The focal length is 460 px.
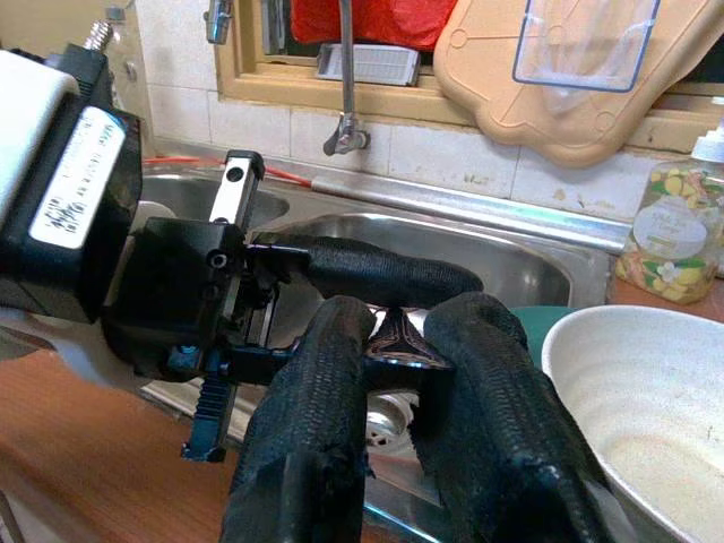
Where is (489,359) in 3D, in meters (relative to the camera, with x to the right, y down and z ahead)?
(0.020, 0.014, 0.071)

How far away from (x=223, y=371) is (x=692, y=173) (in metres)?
0.454

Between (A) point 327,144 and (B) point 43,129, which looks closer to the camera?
(B) point 43,129

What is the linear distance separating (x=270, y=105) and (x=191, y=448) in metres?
0.732

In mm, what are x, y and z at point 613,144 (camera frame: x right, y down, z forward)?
(298, -145, 531)

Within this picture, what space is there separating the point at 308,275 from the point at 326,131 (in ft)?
2.084

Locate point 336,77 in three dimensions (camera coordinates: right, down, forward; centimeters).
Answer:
(-3.9, -30.9, 73.7)

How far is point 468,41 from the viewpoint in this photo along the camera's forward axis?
1.910 ft

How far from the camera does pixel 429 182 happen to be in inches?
26.78

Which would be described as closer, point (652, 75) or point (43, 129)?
point (43, 129)

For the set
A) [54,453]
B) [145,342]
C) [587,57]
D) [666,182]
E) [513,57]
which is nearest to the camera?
[145,342]

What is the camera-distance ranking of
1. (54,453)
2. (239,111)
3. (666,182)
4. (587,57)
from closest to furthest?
(54,453), (666,182), (587,57), (239,111)

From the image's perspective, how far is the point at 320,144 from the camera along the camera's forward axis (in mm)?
758

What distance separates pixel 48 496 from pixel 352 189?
0.546 meters

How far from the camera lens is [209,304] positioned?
0.134m

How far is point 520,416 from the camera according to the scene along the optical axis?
0.061 m

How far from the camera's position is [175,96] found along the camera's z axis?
0.893 m

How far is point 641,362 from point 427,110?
0.495 m

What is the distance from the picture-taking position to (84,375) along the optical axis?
0.133 metres

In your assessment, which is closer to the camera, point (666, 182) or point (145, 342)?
point (145, 342)

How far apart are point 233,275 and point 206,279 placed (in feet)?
0.036

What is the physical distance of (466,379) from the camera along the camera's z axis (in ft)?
0.233

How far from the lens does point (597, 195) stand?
569mm
